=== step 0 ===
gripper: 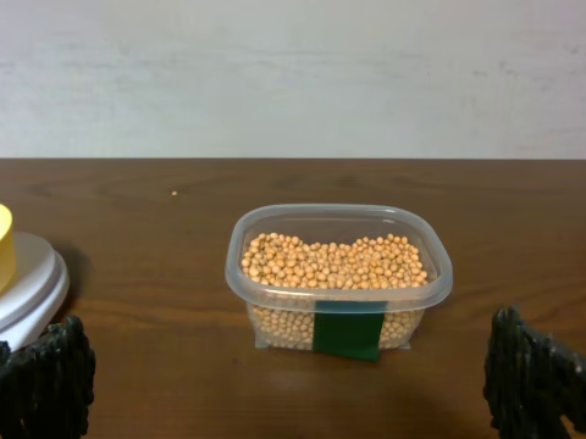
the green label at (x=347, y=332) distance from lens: 0.28 meters.
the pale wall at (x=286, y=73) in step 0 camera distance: 0.56 meters.
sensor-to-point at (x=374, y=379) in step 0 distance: 0.28 meters.
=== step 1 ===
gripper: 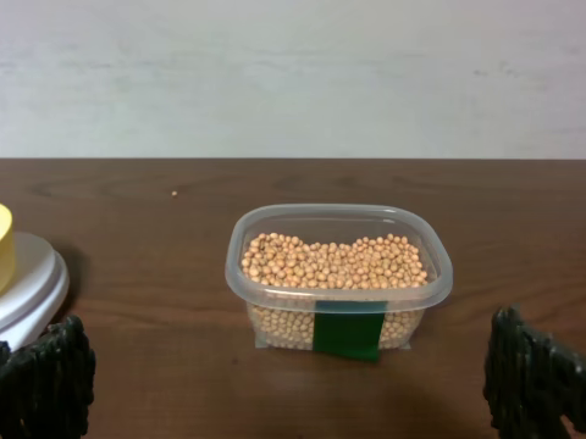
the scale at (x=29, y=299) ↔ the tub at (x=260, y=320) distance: 0.17 meters.
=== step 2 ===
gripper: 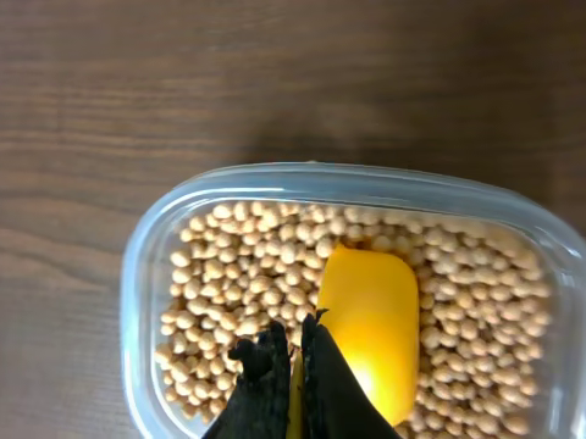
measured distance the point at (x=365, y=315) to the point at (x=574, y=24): 0.16 meters.
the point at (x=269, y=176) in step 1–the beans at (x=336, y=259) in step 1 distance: 0.28 meters.
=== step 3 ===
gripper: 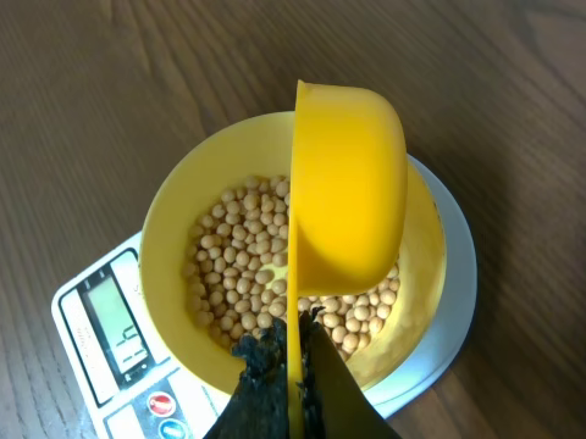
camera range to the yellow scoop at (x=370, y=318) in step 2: 0.14 meters.
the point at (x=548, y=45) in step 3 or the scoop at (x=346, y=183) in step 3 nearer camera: The scoop at (x=346, y=183) in step 3.
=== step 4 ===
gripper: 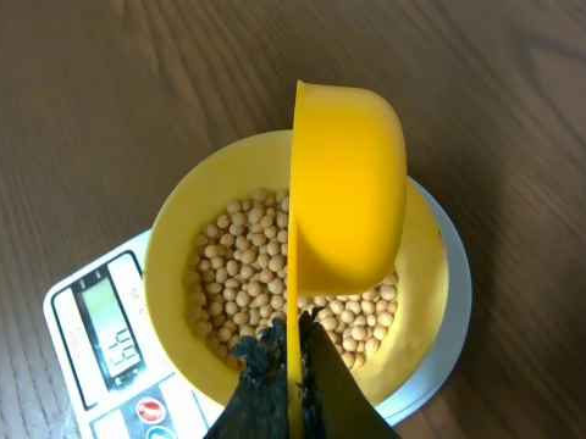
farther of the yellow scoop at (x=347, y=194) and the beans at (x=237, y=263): The beans.
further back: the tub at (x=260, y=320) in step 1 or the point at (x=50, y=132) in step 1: The point at (x=50, y=132) in step 1.
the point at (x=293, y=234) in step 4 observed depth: 0.09 meters.
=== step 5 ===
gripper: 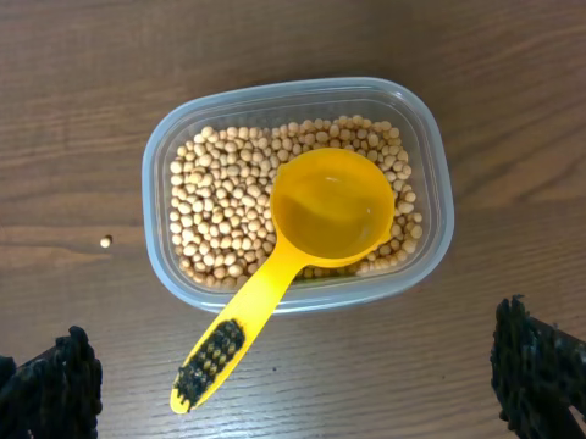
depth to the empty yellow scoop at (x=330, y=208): 0.22 meters.
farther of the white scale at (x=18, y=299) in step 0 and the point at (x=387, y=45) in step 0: The point at (x=387, y=45) in step 0.
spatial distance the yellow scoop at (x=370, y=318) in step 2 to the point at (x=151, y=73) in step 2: 0.16 meters.
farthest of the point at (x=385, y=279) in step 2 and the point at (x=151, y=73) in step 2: The point at (x=151, y=73) in step 2.
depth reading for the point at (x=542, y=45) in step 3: 0.28 meters.
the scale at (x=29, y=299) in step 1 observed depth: 0.29 meters.
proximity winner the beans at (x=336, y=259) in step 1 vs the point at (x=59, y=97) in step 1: The beans at (x=336, y=259) in step 1.
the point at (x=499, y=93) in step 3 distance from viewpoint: 0.27 meters.
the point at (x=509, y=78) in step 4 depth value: 0.29 meters.
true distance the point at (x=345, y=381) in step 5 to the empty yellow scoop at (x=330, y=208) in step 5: 0.12 meters.
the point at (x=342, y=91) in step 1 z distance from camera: 0.58 meters.
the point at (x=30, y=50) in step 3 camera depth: 0.32 meters.
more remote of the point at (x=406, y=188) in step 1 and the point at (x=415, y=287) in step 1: The point at (x=406, y=188) in step 1.
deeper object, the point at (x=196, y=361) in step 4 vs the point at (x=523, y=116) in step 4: The point at (x=523, y=116) in step 4.
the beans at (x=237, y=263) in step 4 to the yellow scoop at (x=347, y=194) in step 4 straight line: 0.11 meters.
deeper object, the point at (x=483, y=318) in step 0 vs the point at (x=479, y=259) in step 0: The point at (x=479, y=259) in step 0.
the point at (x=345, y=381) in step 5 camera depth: 0.26 meters.
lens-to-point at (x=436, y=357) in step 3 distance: 0.18 meters.
